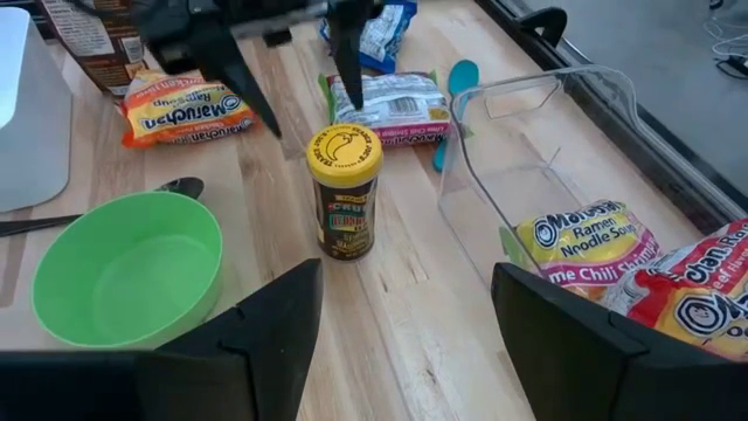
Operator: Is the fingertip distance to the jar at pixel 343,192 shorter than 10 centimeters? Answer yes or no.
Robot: no
